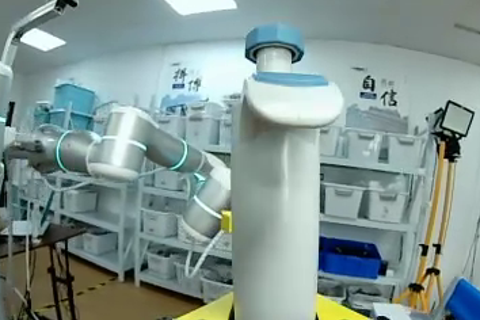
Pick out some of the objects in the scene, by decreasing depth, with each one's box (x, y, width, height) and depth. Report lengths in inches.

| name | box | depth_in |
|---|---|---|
| blue storage bin | [53, 83, 43, 32] | 113.7 |
| white storage bin | [62, 190, 36, 23] | 103.8 |
| white storage bin | [81, 231, 37, 24] | 102.9 |
| white storage bin | [146, 248, 30, 31] | 95.5 |
| white storage bin | [152, 168, 32, 23] | 94.4 |
| white storage bin | [141, 207, 37, 30] | 91.7 |
| white storage bin | [155, 115, 31, 23] | 91.0 |
| white storage bin | [186, 114, 34, 32] | 89.6 |
| white storage bin | [319, 126, 21, 30] | 80.2 |
| white storage bin | [344, 129, 38, 36] | 79.9 |
| white storage bin | [321, 183, 44, 35] | 77.3 |
| blue storage bin | [319, 237, 63, 42] | 76.4 |
| white storage bin | [388, 134, 34, 37] | 76.4 |
| white storage bin | [366, 190, 43, 34] | 75.8 |
| yellow tripod | [395, 136, 65, 177] | 69.8 |

